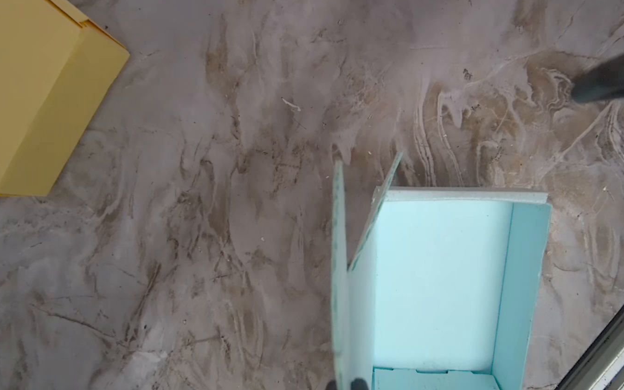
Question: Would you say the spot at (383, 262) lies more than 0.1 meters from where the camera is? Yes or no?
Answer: Yes

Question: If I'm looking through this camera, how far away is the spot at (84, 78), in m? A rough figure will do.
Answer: 0.29 meters

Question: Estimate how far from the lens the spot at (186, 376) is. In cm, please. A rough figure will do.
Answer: 29 centimeters

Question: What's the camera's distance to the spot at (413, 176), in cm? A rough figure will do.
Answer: 25 centimeters

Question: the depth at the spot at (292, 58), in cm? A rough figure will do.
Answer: 28 centimeters

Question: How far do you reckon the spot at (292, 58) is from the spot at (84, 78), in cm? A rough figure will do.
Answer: 17 centimeters

